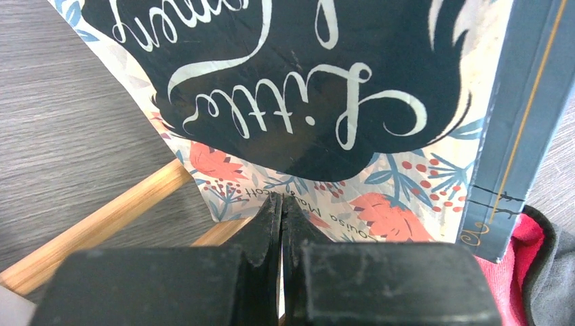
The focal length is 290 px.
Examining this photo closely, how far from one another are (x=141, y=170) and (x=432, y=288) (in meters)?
0.20

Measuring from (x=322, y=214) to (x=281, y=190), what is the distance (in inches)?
0.83

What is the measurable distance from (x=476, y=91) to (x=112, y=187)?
0.665 ft

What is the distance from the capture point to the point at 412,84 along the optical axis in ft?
0.22

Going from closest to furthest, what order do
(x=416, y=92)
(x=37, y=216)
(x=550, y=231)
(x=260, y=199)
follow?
(x=416, y=92), (x=260, y=199), (x=37, y=216), (x=550, y=231)

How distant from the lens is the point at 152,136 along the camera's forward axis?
20.7cm

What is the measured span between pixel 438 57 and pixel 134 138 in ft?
0.65

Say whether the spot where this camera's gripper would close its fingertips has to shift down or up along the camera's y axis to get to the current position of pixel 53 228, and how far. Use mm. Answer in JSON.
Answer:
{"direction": "down", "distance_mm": 20}

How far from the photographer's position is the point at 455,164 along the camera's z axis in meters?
0.07

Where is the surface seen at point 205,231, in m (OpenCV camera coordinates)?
(-0.056, 0.046, 0.200)

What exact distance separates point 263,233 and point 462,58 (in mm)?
68

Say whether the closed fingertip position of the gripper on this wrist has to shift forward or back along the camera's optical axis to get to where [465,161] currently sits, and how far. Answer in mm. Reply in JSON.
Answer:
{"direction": "back", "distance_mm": 76}

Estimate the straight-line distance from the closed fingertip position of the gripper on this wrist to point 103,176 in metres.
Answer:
0.12

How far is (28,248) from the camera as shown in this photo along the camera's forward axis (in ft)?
0.55

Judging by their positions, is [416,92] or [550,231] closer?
[416,92]

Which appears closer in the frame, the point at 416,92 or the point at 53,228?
the point at 416,92

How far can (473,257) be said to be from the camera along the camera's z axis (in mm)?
34

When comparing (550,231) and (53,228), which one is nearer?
(53,228)

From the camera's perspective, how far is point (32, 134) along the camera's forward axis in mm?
183

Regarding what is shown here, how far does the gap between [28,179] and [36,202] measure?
0.050 ft

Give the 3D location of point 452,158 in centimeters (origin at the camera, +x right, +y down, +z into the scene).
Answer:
(4.2, -0.2, 7.4)

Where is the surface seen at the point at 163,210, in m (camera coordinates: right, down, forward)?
(-0.083, 0.030, 0.196)

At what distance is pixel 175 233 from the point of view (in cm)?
19.5

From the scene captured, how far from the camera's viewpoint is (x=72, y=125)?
192 millimetres

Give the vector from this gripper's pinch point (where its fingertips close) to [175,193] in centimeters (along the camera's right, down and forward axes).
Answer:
(-7.5, 0.2, 5.2)

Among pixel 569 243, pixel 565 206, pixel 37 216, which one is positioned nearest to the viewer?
pixel 37 216

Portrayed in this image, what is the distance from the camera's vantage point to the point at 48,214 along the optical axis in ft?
0.57
